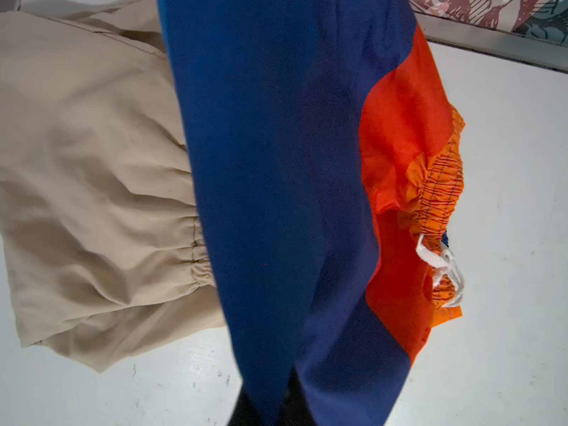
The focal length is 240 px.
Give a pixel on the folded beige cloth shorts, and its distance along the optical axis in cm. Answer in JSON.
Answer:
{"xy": [87, 192], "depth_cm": 18.5}

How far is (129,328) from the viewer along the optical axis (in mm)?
208

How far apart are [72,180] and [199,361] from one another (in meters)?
0.201

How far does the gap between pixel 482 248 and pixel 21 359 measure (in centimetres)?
49.1

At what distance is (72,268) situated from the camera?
7.38 inches

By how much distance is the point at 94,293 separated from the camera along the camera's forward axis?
0.192m

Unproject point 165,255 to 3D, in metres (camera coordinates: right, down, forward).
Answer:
(-0.100, 0.033, 0.196)

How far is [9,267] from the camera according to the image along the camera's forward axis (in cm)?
18.6

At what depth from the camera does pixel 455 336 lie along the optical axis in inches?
10.26

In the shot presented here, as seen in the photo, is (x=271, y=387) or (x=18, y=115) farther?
(x=18, y=115)

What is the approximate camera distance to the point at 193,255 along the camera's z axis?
195 millimetres

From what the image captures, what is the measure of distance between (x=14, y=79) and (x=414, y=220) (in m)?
0.365

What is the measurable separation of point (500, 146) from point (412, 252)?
0.152 metres

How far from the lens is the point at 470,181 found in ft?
0.834

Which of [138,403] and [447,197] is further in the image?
[138,403]

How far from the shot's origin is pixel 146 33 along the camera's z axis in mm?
205

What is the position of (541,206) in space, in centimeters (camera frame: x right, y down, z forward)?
(25.9, -0.6, 25.9)

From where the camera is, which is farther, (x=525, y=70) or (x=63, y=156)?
(x=525, y=70)
